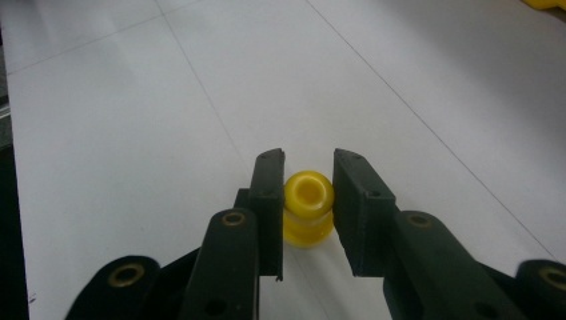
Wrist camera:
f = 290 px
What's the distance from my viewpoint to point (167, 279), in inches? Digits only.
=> 2.5
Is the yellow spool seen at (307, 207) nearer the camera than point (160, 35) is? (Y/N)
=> Y.
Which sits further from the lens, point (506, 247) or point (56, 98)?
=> point (56, 98)
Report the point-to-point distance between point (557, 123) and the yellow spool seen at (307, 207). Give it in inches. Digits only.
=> 5.8
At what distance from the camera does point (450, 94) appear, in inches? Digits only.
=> 6.3
